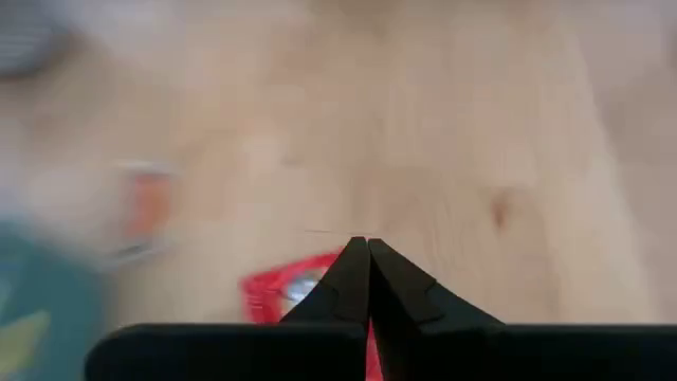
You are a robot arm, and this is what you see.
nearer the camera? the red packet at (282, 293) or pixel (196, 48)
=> It's the red packet at (282, 293).
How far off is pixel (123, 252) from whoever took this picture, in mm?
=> Close to 188mm.
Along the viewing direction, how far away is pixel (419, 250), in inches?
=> Approximately 6.9in.
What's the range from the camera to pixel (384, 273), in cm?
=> Estimated at 7.9cm.
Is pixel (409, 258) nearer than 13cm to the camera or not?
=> No.
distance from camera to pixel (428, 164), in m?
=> It's roughly 0.196m from the lens.
